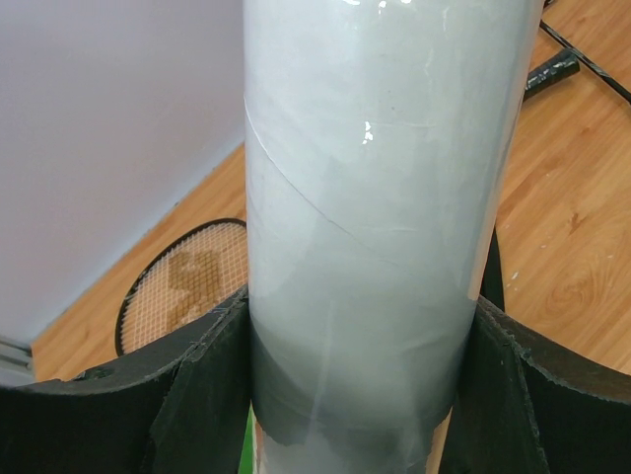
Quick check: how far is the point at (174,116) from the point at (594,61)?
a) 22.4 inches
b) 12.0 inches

a

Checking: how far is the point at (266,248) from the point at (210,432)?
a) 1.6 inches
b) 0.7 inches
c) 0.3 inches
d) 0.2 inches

a

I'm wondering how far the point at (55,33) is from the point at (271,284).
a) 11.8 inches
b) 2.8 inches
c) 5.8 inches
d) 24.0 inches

d

